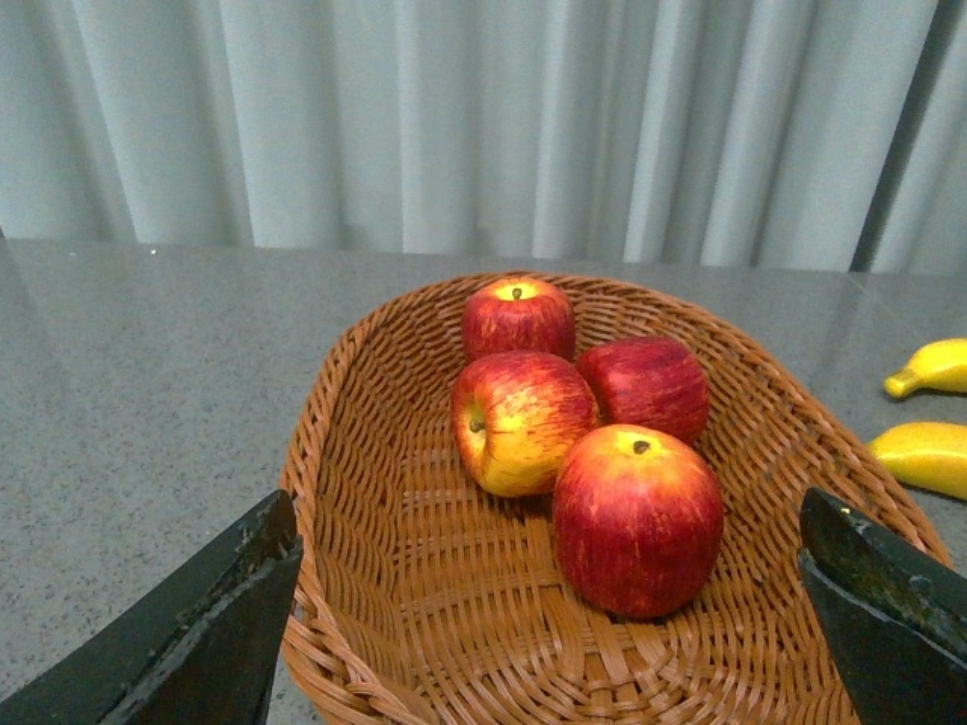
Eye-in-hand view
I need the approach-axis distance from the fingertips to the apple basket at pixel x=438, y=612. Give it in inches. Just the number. 3
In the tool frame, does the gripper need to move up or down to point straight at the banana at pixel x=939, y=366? down
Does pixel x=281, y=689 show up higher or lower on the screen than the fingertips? lower
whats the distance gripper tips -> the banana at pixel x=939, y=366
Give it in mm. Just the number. 440
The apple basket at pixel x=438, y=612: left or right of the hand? left
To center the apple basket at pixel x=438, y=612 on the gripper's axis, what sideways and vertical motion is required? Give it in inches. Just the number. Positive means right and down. -1, 5
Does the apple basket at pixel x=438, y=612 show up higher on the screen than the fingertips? no
